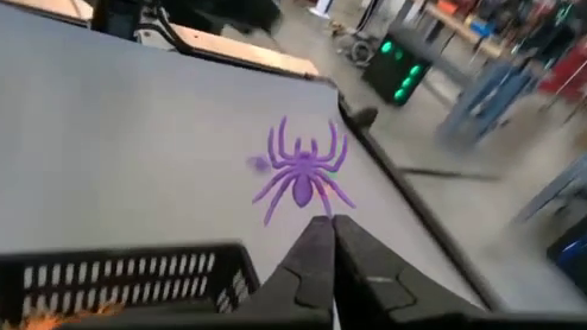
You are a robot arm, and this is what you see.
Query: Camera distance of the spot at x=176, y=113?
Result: The depth is 46.4 cm.
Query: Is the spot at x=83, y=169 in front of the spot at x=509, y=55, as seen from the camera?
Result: Yep.
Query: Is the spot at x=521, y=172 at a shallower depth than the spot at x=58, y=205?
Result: Nope.
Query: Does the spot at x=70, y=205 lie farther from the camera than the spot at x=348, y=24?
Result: Nope.
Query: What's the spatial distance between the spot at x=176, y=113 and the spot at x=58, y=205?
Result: Roughly 19.4 cm.
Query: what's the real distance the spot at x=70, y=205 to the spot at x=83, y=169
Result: I'd say 4.5 cm.
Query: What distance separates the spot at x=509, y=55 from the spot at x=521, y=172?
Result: About 114.4 cm apart.
